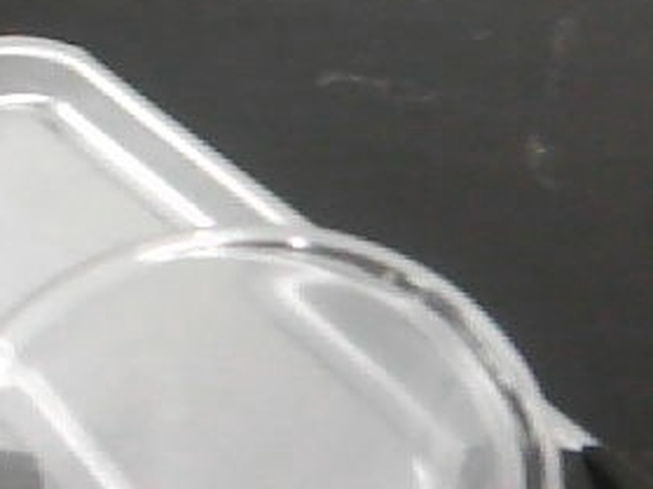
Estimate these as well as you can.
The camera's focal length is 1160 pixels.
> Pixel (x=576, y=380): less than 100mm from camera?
no
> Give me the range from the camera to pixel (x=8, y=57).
208mm
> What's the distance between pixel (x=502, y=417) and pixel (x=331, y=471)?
35mm
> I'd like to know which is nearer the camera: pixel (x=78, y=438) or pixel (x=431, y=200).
pixel (x=78, y=438)
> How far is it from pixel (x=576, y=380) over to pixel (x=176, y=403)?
70mm
